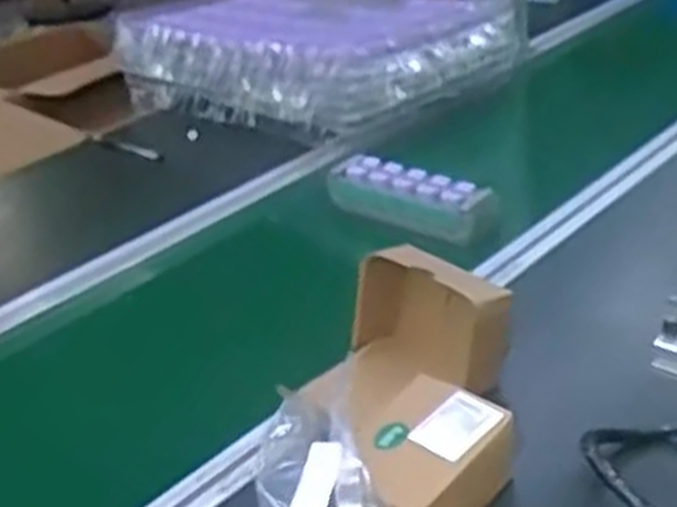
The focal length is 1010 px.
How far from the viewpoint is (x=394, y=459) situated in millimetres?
679

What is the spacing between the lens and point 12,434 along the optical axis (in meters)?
1.066

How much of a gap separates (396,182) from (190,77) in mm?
439

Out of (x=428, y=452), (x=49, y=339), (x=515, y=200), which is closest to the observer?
(x=428, y=452)

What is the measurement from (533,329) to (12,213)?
69.2 cm

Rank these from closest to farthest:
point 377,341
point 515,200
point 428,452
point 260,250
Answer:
point 428,452 < point 377,341 < point 260,250 < point 515,200

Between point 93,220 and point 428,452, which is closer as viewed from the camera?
point 428,452

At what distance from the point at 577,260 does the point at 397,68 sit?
33.9 cm

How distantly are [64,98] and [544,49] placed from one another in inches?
58.49

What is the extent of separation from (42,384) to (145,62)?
0.554 meters

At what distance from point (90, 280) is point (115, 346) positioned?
0.286 feet

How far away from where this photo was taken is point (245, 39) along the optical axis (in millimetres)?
1339

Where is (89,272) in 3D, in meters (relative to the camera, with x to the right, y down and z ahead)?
(-0.257, 0.020, 1.074)

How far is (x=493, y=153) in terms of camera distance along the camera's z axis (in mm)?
1538

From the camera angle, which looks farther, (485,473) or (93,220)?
(93,220)

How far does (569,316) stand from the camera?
52.00 inches

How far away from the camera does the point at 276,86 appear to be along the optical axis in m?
1.307

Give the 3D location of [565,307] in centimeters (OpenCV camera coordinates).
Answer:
(30.0, 7.2, 132.1)

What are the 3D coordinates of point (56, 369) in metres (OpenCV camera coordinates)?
(-0.290, 0.120, 1.068)

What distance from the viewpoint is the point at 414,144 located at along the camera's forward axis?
138.0 centimetres

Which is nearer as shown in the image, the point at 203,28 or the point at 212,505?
the point at 212,505

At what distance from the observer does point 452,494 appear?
0.649 metres

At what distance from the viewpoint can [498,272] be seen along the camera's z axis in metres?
0.985
